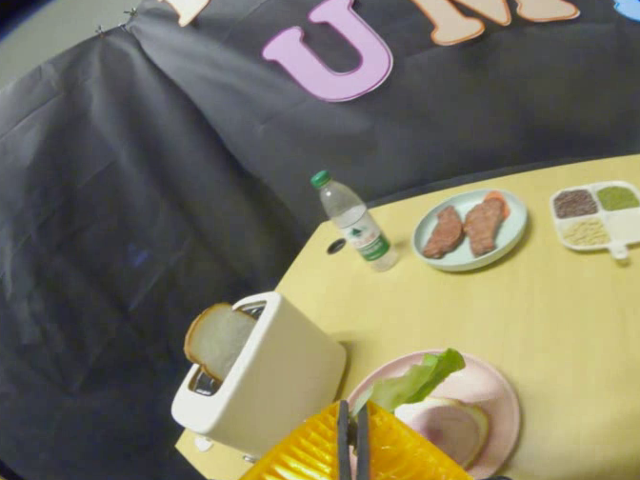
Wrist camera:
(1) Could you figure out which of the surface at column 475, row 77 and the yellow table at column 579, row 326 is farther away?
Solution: surface at column 475, row 77
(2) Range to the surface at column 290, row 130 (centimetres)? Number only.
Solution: 86
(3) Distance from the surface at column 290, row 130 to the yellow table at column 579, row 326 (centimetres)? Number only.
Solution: 86
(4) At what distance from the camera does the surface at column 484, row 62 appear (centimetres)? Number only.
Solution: 51
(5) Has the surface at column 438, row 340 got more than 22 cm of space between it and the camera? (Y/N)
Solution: Y
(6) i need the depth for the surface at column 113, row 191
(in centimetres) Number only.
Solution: 75
